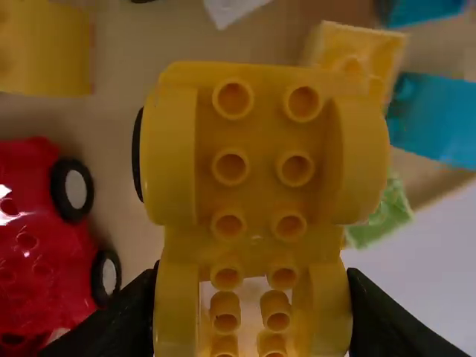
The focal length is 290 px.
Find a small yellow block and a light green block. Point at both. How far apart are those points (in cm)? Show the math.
Small yellow block: at (357, 56), depth: about 10.6 cm
Light green block: at (383, 216), depth: about 13.6 cm
Gap in the image plane: about 6.7 cm
Depth gap = 13.6 - 10.6 = 3.0 cm
Straight-line distance = sqrt(gap in the image plane^2 + depth gap^2) = sqrt(6.7^2 + 3.0^2) = 7.3 cm
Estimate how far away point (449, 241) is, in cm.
17.3
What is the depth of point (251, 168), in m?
0.072
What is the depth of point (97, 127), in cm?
12.8
